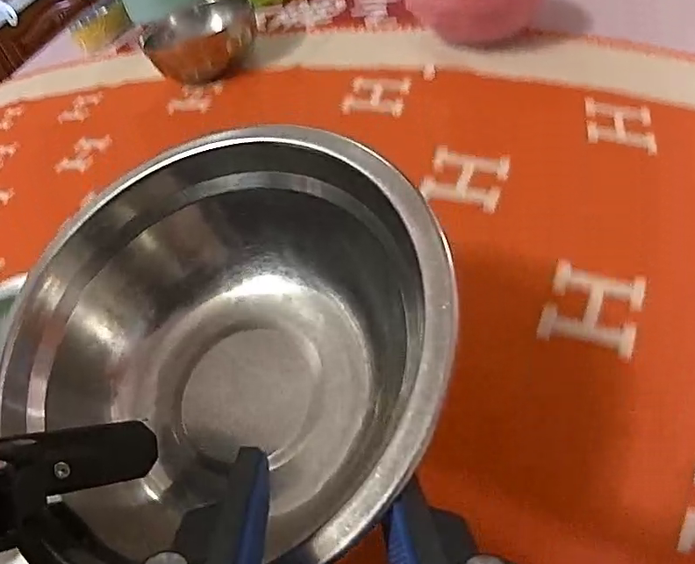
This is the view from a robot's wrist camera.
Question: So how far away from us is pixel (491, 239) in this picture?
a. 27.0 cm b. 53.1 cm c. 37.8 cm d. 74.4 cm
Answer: a.

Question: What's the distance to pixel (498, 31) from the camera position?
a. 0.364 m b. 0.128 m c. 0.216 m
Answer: a.

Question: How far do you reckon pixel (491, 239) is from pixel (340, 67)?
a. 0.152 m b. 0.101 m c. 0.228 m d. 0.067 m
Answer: c.

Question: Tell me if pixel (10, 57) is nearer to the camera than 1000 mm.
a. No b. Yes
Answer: a.

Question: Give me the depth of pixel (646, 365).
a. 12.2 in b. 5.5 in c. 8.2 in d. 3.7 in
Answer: c.

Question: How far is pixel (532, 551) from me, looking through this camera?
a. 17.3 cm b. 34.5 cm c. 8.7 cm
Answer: a.

